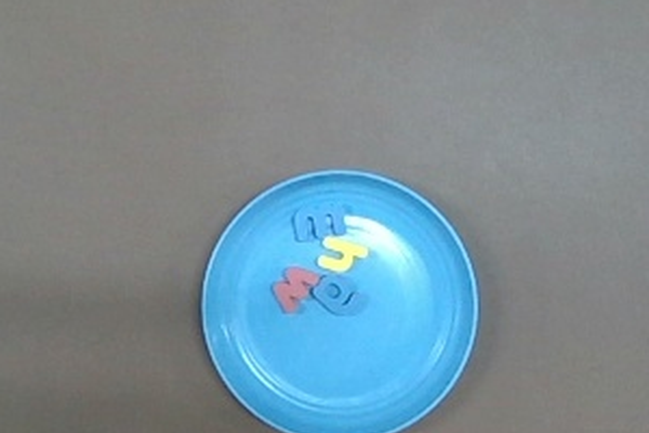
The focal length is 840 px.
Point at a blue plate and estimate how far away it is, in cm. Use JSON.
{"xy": [338, 286], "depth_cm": 61.5}
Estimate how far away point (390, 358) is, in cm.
62.0
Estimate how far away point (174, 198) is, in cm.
61.5
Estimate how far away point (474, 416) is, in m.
0.630
